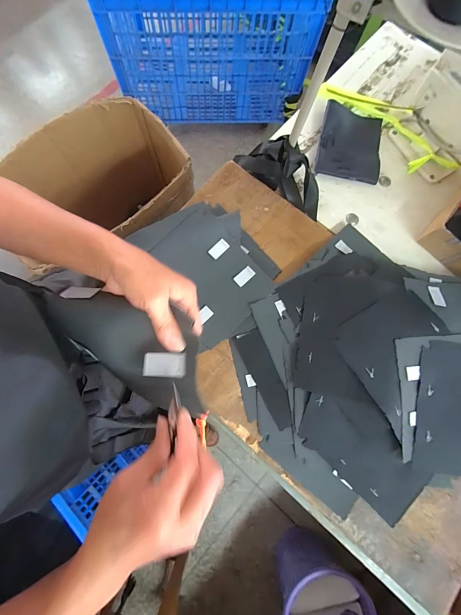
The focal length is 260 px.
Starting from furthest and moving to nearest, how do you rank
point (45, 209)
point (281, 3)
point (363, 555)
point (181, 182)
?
point (281, 3)
point (181, 182)
point (363, 555)
point (45, 209)

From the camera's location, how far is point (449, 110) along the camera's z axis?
47.9 centimetres

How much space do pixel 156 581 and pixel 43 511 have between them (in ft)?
2.089

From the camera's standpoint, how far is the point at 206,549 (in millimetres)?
1109

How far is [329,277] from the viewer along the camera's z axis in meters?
0.463

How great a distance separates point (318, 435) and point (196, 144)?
1.668 m

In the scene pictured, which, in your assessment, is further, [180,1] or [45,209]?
[180,1]

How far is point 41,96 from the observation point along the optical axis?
184.9cm

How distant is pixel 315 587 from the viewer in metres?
0.945

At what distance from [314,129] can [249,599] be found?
5.434ft

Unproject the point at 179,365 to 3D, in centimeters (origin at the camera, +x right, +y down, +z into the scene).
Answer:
(-4.7, 5.1, 23.3)

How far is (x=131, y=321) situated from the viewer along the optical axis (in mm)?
245

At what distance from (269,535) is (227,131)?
2.074 m

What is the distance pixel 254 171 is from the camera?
1.685ft

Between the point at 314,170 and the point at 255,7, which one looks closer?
the point at 314,170

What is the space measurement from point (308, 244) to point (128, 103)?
0.746 m

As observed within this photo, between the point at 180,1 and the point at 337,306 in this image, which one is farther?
the point at 180,1

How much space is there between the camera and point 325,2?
0.848 metres

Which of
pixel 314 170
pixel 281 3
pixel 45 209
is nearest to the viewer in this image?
pixel 45 209

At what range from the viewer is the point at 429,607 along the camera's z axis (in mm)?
426

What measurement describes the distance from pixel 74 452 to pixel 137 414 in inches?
6.94

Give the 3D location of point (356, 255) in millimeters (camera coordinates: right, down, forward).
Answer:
(226, -95, 479)

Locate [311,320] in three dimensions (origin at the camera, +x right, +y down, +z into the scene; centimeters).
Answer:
(13.5, 2.1, 44.9)
